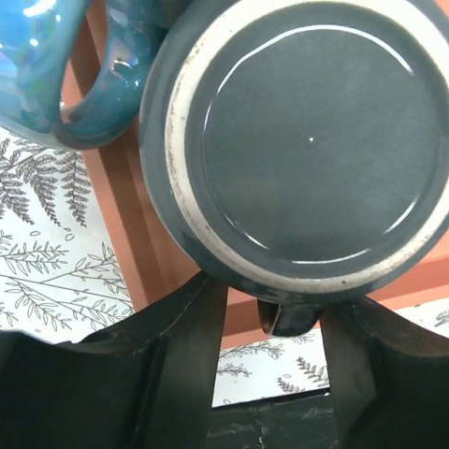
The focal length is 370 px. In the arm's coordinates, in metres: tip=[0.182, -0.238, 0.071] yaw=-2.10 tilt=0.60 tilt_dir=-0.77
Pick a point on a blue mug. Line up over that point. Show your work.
Blue mug: pixel (29, 35)
Spot straight below the gripper: (270, 272)
Error right in the picture ≈ -0.051 m
Error up in the picture ≈ 0.074 m
Picture right, in the arm's axes = (cos(yaw), sin(yaw)) = (cos(-2.10), sin(-2.10)) = (-0.505, -0.863)
Picture up, in the arm's axes = (-sin(yaw), cos(yaw)) = (0.863, -0.505)
Move = error right * picture right + error up * picture up = -0.051 * (-0.505, -0.863) + 0.074 * (0.863, -0.505) = (0.090, 0.007) m
New position = tip + move = (0.182, -0.238) + (0.090, 0.007) = (0.272, -0.231) m
Length of the move = sqrt(0.090^2 + 0.007^2) = 0.090 m
Already lined up (within 0.02 m)? 0.090 >= 0.02, so no
